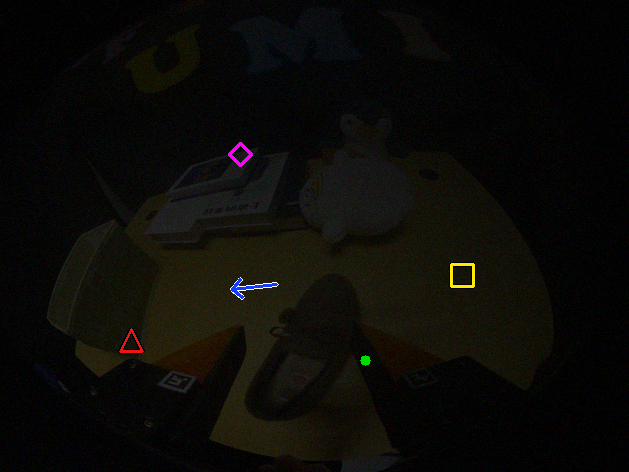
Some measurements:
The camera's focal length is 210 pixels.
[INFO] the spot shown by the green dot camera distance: 10.5cm.
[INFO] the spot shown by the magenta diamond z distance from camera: 52.0cm.
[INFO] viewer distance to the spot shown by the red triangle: 24.4cm.
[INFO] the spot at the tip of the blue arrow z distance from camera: 34.8cm.
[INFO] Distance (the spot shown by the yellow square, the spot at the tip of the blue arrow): 39.9cm.
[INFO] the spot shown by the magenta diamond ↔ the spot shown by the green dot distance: 58.3cm.
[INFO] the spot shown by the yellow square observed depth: 29.4cm.
